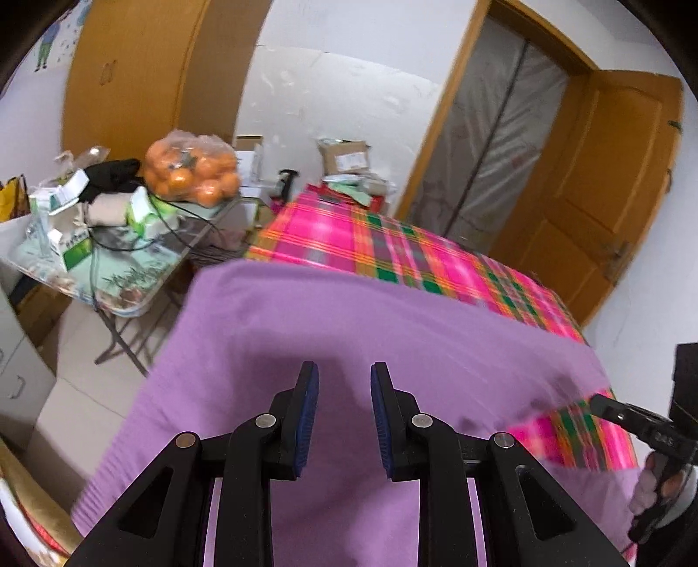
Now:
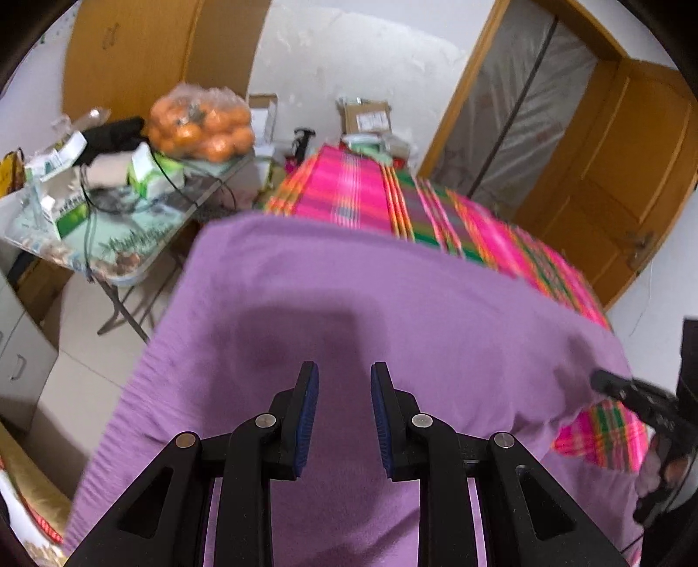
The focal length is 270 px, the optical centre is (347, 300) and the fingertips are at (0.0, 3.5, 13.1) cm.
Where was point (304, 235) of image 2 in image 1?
[280, 279]
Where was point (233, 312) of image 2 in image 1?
[225, 344]
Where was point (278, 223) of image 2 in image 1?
[258, 270]
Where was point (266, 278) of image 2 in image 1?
[251, 315]
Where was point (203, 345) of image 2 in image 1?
[201, 368]
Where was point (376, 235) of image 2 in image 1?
[347, 275]
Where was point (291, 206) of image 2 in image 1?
[270, 253]
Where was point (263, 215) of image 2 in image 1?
[246, 261]
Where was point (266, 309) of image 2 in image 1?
[255, 342]
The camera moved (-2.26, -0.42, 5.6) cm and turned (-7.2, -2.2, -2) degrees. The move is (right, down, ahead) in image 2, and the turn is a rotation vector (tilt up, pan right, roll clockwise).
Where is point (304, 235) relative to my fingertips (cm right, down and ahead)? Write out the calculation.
In image 1: (280, 279)
Lens distortion: small
Corrected for the turn = (280, 279) rotated by (7.2, 2.2, 2) degrees = (291, 242)
Shift in x = 291 - 304 = -13 px
Pixels from centre = 291 - 347 = -56 px
Depth = (focal length · move right - pixels from centre · move ahead) / shift = (270 · (-2.26) - (-56) · 5.6) / (-13) = (-610.2 - (-313.6)) / (-13) = -296.6 / (-13) = 22.8 cm
Right of the camera ≈ -3.8 cm
Down from the camera ≈ -5.6 cm
From the fingertips = (right, down, depth) - fingertips = (-3.8, -5.6, 22.8) - (0.0, 3.5, 13.1) = (-3.8, -9.1, 9.7) cm
Is that point where the fingertips would close? no
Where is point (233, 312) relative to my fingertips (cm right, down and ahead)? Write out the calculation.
In image 1: (225, 344)
Lens distortion: too large to triangulate
Estimated depth ≈ 16.5 cm
Right of the camera ≈ -7.5 cm
Down from the camera ≈ 0.8 cm
From the fingertips = (right, down, depth) - fingertips = (-7.5, 0.8, 16.5) - (0.0, 3.5, 13.1) = (-7.5, -2.7, 3.4) cm
Is that point where the fingertips would close? no
